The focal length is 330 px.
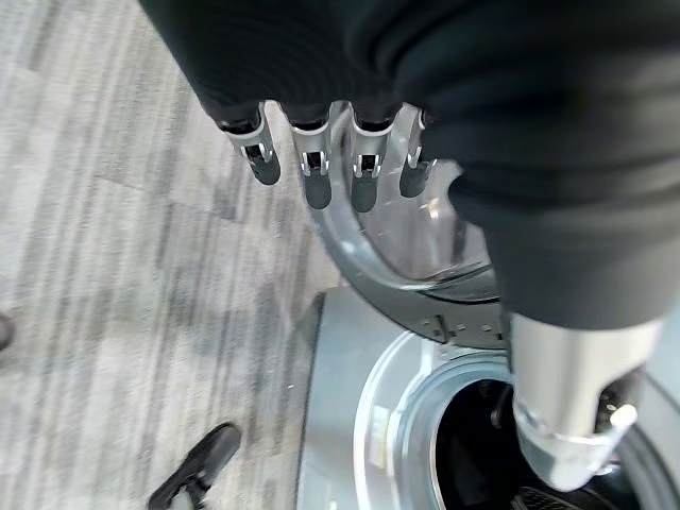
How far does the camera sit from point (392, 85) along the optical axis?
6.6 cm

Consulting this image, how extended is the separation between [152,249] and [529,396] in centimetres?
60.3

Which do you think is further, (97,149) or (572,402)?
(97,149)

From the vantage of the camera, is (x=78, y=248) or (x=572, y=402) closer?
(x=572, y=402)

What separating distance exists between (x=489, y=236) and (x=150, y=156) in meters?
0.64

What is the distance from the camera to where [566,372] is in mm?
75

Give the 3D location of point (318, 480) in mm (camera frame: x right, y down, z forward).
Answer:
(-55, 375, 599)

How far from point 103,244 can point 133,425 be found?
28.6cm

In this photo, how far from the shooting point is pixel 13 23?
46.1 centimetres

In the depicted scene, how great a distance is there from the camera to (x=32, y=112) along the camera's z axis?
0.47 meters

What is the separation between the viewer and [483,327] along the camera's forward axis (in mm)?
404

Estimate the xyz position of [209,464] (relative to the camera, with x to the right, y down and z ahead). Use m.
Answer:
(-0.227, 0.316, 0.545)

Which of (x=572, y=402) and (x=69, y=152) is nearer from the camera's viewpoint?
(x=572, y=402)

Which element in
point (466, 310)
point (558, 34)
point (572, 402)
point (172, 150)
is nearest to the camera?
point (558, 34)

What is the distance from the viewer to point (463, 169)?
6.7 centimetres

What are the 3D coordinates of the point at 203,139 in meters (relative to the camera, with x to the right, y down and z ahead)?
(-0.267, -0.245, 0.615)

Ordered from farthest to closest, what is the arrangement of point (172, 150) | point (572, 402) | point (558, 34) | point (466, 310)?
point (172, 150), point (466, 310), point (572, 402), point (558, 34)

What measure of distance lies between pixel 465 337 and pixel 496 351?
0.04m

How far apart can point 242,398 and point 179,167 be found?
437 mm

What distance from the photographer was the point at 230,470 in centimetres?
60.1

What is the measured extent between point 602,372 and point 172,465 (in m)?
0.66

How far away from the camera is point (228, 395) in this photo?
612 millimetres

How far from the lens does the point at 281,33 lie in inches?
2.44
